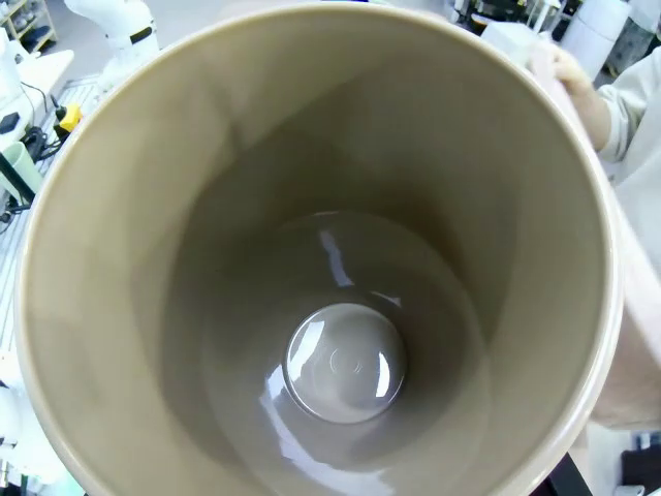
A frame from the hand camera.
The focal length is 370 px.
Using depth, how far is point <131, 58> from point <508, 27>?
approximately 8.0 feet
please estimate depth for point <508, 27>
approximately 6.7 feet
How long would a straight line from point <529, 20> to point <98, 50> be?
approximately 10.9 feet
